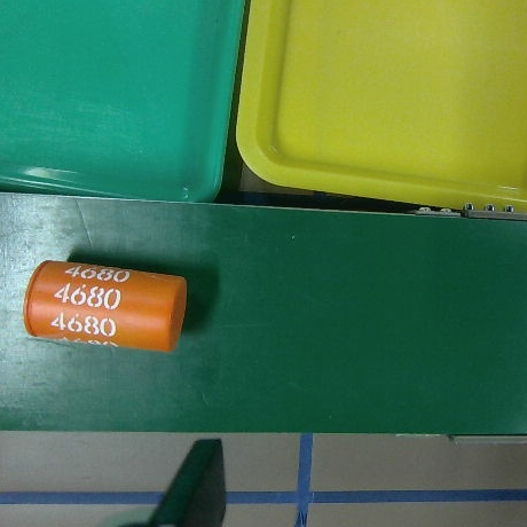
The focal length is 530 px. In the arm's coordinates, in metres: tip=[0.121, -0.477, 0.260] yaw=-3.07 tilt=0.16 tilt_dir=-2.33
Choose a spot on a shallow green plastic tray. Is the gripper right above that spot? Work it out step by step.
Shallow green plastic tray: pixel (104, 77)
Where the gripper would land: (328, 341)
Error right in the image ≈ -0.156 m
Error up in the image ≈ 0.191 m
Image right, in the arm's axes = (cos(yaw), sin(yaw)) = (cos(-3.07), sin(-3.07)) = (-0.997, -0.072)
Image up, in the arm's axes = (-sin(yaw), cos(yaw)) = (0.072, -0.997)
Move = error right × image right + error up × image up = -0.156 × (-0.997, -0.072) + 0.191 × (0.072, -0.997) = (0.169, -0.179) m
Goal = tip + move = (0.121, -0.477) + (0.169, -0.179) = (0.290, -0.656) m
Length of the move = √(0.169² + (-0.179)²) = 0.246 m
Lined up (within 0.02 m)? 0.246 ≥ 0.02, so no
